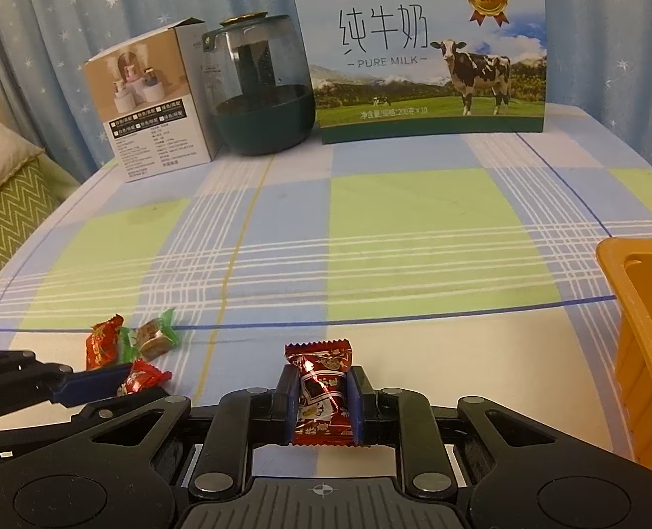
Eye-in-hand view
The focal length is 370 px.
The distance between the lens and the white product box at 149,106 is thirty-nine centimetres.
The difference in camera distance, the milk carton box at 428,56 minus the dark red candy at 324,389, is twenty-one centimetres.
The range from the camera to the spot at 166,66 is thirty-six centimetres.
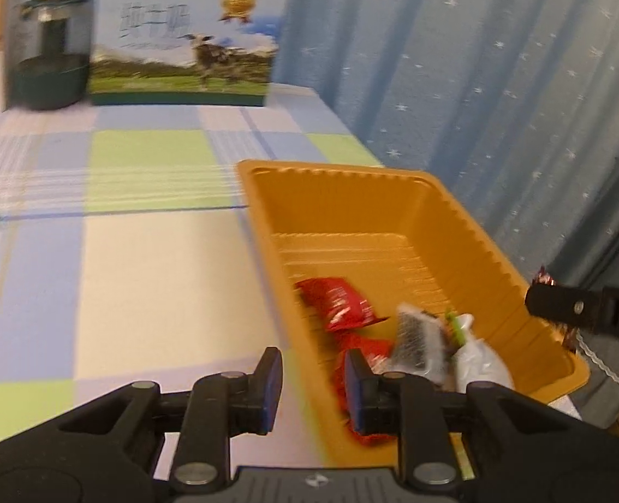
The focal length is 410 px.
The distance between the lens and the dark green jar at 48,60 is forty-four centimetres.
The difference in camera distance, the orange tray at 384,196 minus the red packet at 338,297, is eleven centimetres.
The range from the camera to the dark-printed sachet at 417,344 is twenty-eight centimetres.
